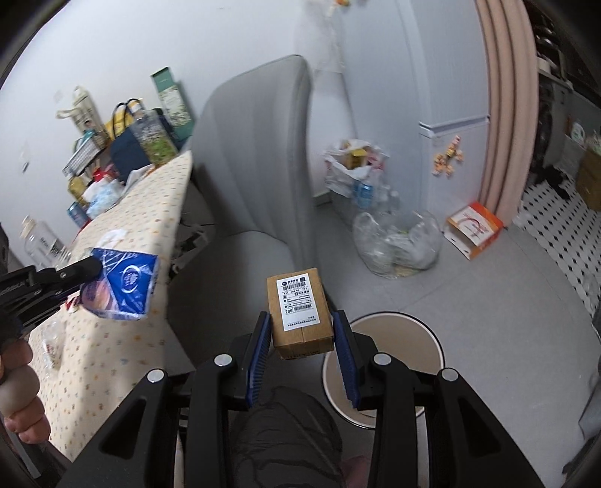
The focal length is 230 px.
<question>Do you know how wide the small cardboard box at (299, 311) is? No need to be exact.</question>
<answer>The small cardboard box at (299, 311) has a width of 0.03 metres.</answer>
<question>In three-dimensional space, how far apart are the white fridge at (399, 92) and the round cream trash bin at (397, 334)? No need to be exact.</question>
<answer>The 3D distance between the white fridge at (399, 92) and the round cream trash bin at (397, 334) comes to 0.78 metres.</answer>
